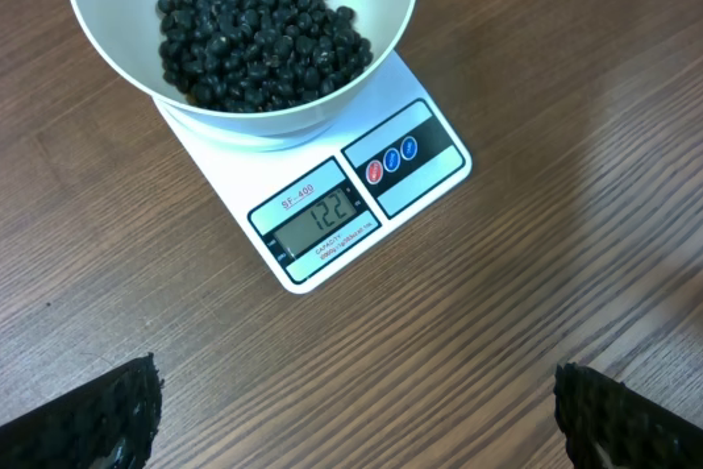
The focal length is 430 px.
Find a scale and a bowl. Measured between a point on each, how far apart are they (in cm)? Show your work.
Scale: at (321, 187), depth ≈ 27.3 cm
Bowl: at (117, 16), depth ≈ 21.8 cm
Offset in the image plane ≈ 13.0 cm
Depth offset = 27.3 - 21.8 = 5.5 cm
Total distance = sqrt(offset in the image plane^2 + depth offset^2) = sqrt(13.0^2 + 5.5^2) = 14.1 cm
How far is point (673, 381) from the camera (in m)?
0.295
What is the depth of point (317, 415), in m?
0.272
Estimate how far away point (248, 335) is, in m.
0.275
